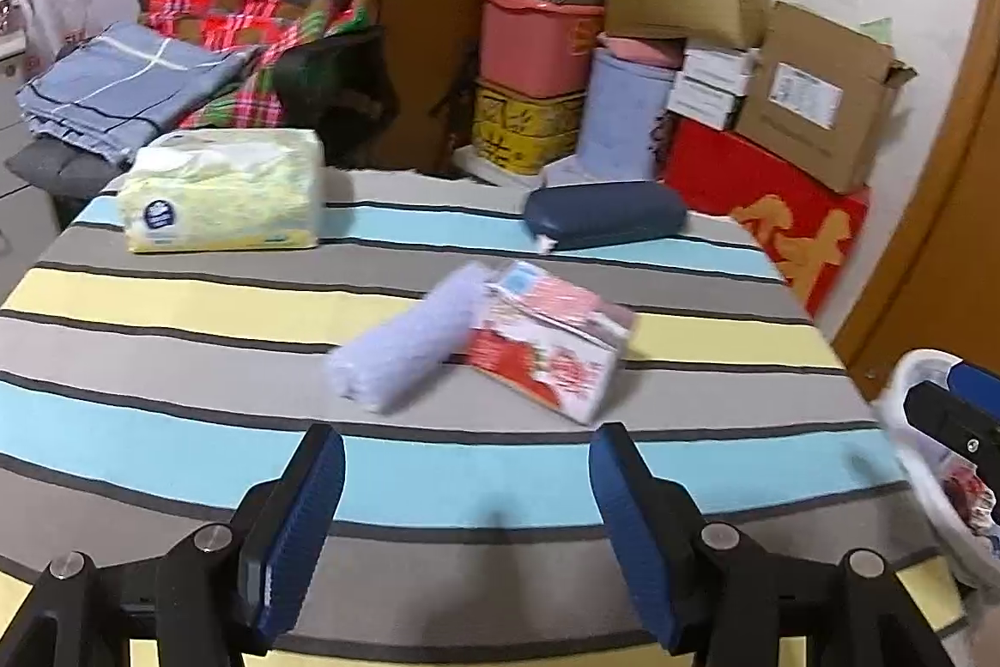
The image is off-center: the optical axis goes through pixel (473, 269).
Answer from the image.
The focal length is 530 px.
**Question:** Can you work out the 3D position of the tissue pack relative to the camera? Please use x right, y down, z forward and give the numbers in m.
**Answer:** [-0.150, -0.057, 0.294]

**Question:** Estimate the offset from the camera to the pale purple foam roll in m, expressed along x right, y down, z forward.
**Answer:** [-0.030, 0.020, 0.243]

